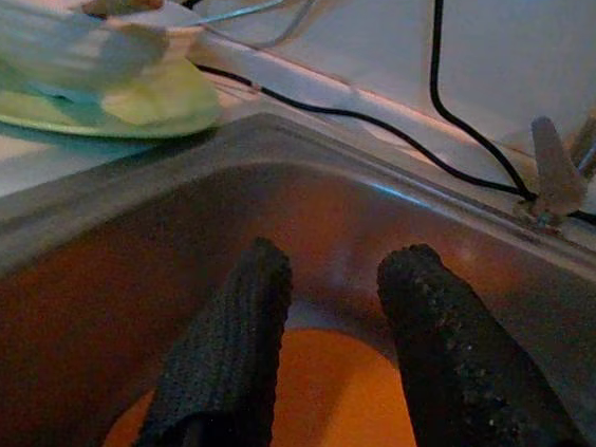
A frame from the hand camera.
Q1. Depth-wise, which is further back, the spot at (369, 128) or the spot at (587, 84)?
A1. the spot at (369, 128)

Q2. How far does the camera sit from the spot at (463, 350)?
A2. around 6.6 cm

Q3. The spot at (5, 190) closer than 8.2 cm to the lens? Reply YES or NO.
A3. NO

